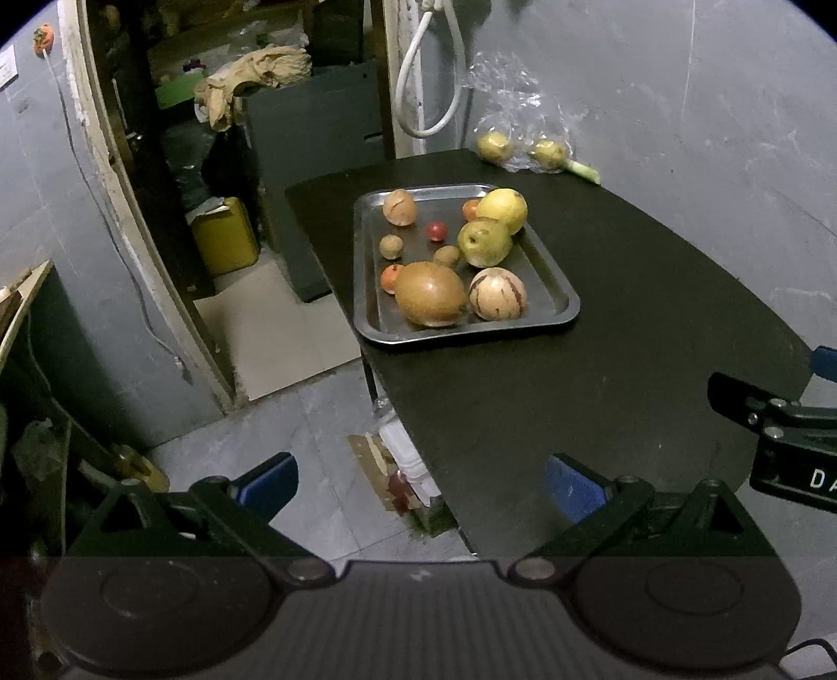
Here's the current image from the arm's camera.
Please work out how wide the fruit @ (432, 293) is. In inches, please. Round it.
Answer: 2
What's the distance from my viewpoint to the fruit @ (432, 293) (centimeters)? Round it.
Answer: 30
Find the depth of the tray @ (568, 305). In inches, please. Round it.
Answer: 13
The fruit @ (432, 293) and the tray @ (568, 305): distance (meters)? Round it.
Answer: 0.13
